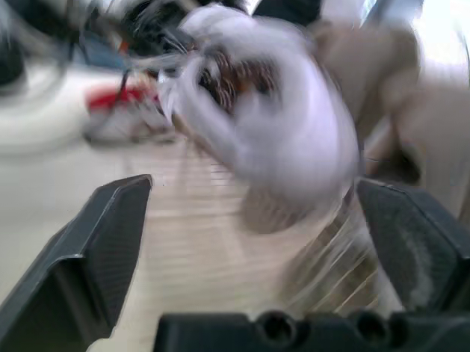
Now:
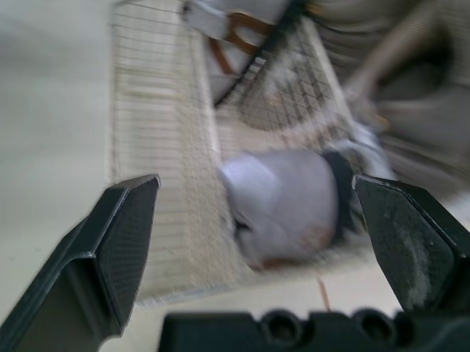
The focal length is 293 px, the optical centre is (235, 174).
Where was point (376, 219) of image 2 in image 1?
on the gripper
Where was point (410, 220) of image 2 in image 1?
on the gripper
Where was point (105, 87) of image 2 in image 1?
hidden
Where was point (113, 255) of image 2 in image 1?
on the gripper
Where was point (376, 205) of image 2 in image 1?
on the gripper
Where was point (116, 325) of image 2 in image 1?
on the gripper
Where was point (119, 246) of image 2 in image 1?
on the gripper
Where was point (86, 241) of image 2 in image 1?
on the gripper
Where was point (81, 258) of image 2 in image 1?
on the gripper
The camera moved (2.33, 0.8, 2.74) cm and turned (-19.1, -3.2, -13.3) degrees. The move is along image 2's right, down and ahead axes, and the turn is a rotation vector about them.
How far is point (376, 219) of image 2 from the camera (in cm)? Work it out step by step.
Same point in image 1: it moves with the camera, so can't triangulate
Estimated depth ≈ 8.8 cm
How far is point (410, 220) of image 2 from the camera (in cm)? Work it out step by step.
Same point in image 1: it moves with the camera, so can't triangulate
Estimated depth ≈ 7.2 cm
